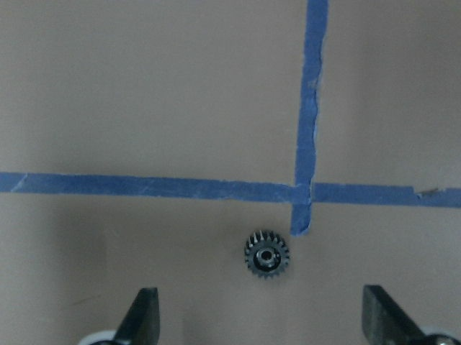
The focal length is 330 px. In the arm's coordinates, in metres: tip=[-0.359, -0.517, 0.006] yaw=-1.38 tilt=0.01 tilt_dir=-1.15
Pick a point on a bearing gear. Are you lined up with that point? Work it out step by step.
Bearing gear: pixel (266, 254)
Going straight down, the gripper lands at: (256, 281)
Gap right in the picture ≈ 0.005 m
Gap up in the picture ≈ 0.016 m
Picture right, in the arm's axes = (cos(yaw), sin(yaw)) = (cos(-1.38), sin(-1.38)) = (0.190, -0.982)
Picture up, in the arm's axes = (-sin(yaw), cos(yaw)) = (0.982, 0.190)
Move = gap right · picture right + gap up · picture up = 0.005 · (0.190, -0.982) + 0.016 · (0.982, 0.190) = (0.017, -0.002) m
New position = tip + move = (-0.359, -0.517) + (0.017, -0.002) = (-0.342, -0.519) m
Distance to move = √(0.017² + (-0.002)²) = 0.017 m
Lined up (within 0.02 m)? 0.017 < 0.02, so yes
